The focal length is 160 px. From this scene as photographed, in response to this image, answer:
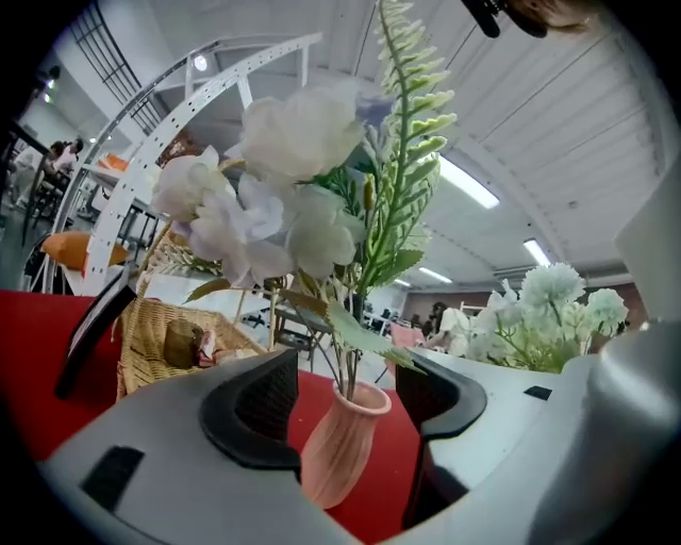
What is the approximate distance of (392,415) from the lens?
25.8cm

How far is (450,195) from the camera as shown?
207.4 centimetres

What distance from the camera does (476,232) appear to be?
256.2 cm

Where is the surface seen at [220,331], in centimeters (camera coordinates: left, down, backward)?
(27.1, 13.1, -29.0)

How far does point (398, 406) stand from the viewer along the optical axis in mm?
301

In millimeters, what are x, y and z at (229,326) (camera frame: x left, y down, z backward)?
(253, 120, -300)

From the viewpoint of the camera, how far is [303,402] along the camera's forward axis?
0.229 meters

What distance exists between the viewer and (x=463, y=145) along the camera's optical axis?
3.767ft

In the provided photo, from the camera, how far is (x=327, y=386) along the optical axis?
31.1 cm

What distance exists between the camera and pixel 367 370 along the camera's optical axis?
2.311 metres

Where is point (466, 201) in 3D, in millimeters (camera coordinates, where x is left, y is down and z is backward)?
(-1889, -1088, -2033)

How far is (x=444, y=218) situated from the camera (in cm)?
263.8
